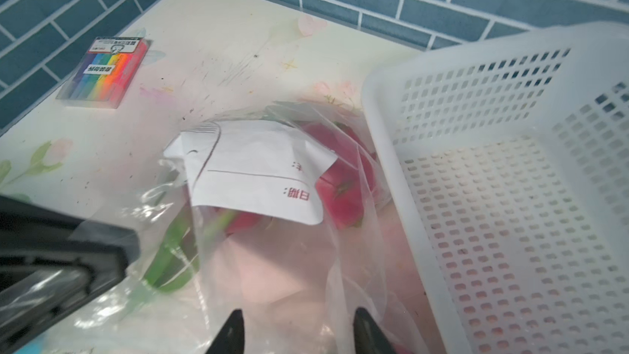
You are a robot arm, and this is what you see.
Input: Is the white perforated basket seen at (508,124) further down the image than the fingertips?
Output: No
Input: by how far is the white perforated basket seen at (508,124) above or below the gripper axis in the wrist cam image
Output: 2 millimeters up
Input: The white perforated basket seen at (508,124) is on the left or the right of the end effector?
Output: Right
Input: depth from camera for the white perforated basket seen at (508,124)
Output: 309 millimeters
